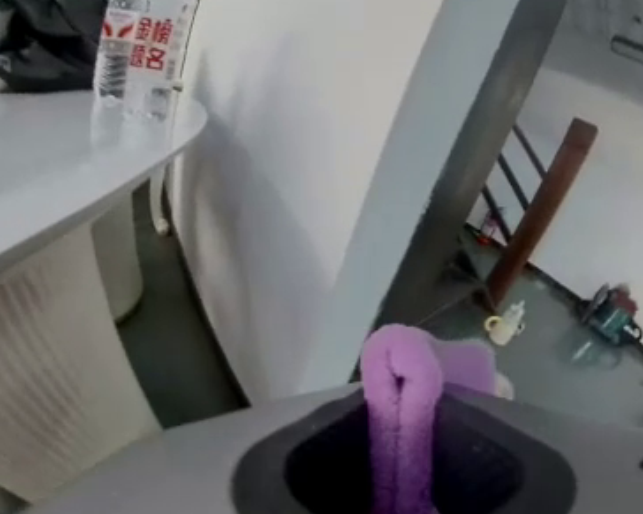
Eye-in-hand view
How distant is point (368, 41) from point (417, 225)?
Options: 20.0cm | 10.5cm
20.0cm
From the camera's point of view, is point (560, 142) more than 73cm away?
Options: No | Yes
Yes
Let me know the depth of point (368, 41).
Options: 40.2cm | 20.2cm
20.2cm
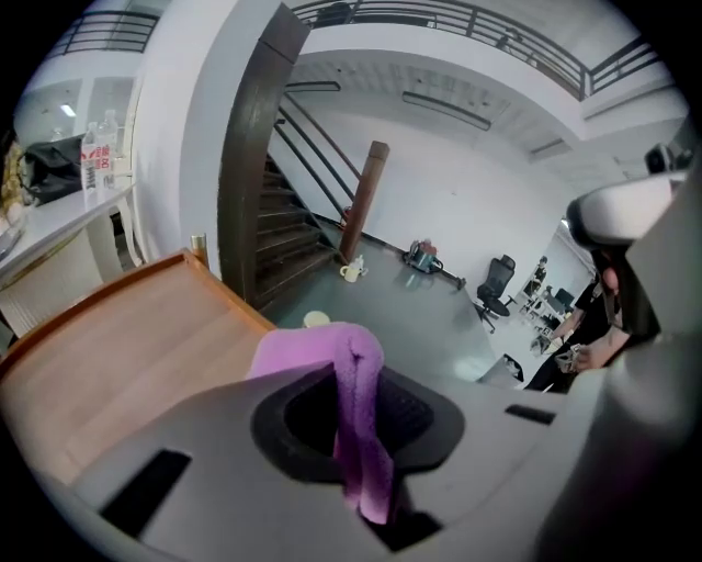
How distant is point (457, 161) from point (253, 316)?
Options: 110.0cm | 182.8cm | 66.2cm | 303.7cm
303.7cm
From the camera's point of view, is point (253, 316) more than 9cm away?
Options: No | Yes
Yes
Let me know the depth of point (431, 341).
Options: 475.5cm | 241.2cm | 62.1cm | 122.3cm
122.3cm
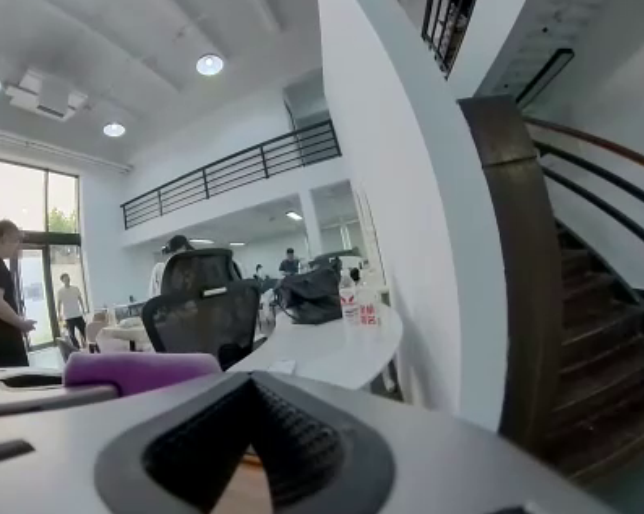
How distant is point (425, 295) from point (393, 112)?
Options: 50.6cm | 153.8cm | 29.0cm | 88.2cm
50.6cm
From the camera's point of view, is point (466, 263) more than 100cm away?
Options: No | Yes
No
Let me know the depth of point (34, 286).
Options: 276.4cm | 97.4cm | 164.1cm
276.4cm
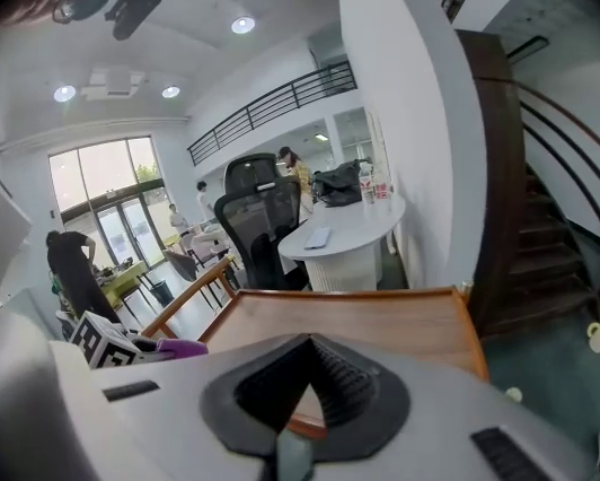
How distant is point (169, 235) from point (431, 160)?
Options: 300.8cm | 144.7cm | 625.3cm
625.3cm
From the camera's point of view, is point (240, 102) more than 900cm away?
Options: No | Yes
No
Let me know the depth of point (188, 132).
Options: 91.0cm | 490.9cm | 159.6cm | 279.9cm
490.9cm
